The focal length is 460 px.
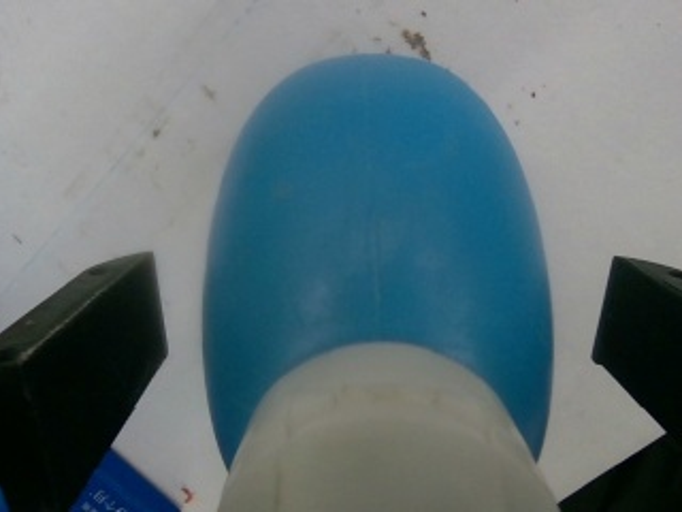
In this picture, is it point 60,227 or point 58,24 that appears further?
point 60,227

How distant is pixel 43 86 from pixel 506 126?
213 mm

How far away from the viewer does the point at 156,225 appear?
22.7cm

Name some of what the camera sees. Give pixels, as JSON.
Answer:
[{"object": "upright blue bottle", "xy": [376, 244]}]

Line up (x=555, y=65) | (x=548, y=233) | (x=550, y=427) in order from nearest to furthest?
(x=555, y=65)
(x=548, y=233)
(x=550, y=427)

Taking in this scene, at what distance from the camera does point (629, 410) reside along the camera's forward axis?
0.809 ft

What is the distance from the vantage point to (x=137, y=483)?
26.1 centimetres

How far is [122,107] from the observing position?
8.35 inches

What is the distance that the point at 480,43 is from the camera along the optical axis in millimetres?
200

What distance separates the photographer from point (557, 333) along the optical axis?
236 millimetres

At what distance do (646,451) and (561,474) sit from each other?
0.051m

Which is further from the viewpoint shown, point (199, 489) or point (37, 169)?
point (199, 489)

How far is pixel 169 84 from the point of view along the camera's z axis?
20.9 centimetres

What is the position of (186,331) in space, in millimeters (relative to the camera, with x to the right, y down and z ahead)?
(-81, 40, 242)

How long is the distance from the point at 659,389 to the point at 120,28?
9.16 inches

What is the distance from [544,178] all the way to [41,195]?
0.795 feet

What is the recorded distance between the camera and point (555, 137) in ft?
0.689

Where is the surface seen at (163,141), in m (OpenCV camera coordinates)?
(-0.084, -0.054, 0.216)
